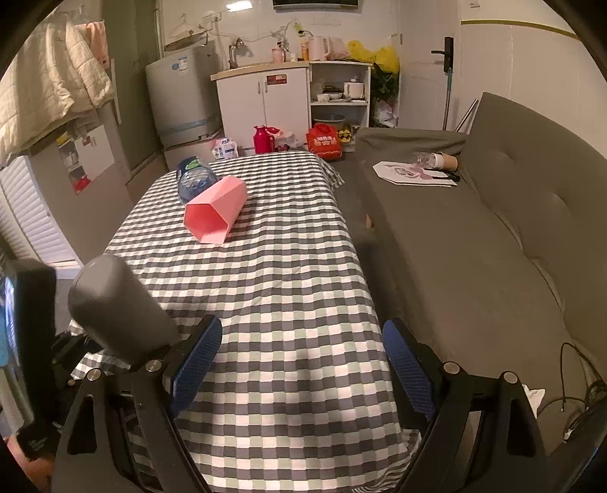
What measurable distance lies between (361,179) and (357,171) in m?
0.075

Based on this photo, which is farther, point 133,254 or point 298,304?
point 133,254

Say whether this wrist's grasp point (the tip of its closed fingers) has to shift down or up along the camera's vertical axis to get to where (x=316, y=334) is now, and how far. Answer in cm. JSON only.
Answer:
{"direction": "down", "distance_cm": 3.3}

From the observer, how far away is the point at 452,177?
838 millimetres

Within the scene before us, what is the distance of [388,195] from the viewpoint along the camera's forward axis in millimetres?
748

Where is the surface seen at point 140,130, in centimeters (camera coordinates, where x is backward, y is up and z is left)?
(-131.2, 97.1, 127.1)

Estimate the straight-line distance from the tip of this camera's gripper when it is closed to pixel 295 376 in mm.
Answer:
75

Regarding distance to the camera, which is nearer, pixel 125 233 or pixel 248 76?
pixel 125 233

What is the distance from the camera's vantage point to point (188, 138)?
157.6 centimetres

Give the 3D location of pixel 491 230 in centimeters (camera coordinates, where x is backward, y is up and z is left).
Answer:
(-60.3, 8.2, -64.1)

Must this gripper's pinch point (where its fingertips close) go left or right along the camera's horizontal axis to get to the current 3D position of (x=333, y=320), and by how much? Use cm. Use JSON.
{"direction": "right", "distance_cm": 2.6}

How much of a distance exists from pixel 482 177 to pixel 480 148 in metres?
0.136

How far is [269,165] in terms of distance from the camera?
461 mm

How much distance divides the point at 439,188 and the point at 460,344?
2.100ft

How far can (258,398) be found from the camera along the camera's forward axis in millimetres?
158

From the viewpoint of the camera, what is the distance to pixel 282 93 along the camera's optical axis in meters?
1.475

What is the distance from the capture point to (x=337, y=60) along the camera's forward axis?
1.385 m

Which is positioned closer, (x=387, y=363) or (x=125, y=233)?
(x=387, y=363)

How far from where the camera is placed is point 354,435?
0.427 feet

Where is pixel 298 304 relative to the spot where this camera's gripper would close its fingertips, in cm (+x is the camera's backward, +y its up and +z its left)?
(-9.1, -1.1, 0.6)

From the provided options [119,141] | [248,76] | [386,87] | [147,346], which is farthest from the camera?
[386,87]

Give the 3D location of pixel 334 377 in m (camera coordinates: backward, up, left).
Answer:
(-0.166, -0.098, -0.025)

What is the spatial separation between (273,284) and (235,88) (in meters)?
1.827

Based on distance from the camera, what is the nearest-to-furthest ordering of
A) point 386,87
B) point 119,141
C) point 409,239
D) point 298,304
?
point 298,304 < point 409,239 < point 119,141 < point 386,87

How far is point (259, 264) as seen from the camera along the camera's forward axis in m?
0.260

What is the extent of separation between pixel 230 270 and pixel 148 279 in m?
0.116

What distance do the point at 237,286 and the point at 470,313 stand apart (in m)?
0.485
